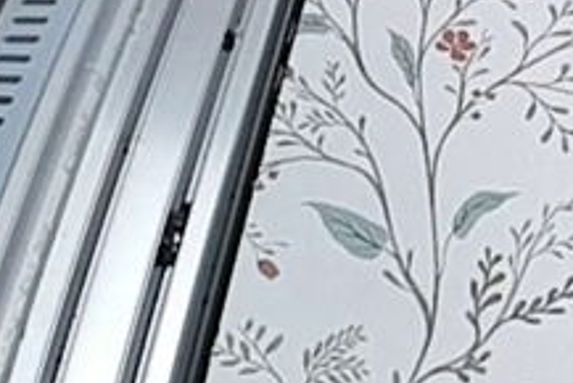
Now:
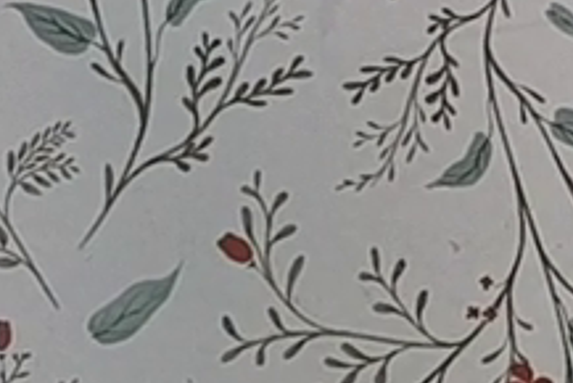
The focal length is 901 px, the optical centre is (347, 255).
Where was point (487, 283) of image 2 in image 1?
out of view
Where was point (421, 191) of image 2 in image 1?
out of view
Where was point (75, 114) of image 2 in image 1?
[367, 319]
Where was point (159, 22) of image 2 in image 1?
[446, 233]
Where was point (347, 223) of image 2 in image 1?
out of view
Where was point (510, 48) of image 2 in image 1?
out of view
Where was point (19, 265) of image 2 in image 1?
out of view
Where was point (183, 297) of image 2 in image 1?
out of view
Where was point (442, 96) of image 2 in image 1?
out of view
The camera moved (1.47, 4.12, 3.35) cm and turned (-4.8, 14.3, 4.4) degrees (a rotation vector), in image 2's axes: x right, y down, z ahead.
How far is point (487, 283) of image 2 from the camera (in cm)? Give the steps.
Match in image 1: out of view, so can't triangulate
Depth by eye ~ 25.9 cm
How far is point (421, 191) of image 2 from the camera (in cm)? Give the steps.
Match in image 1: out of view, so can't triangulate
Depth by eye ~ 26.8 cm
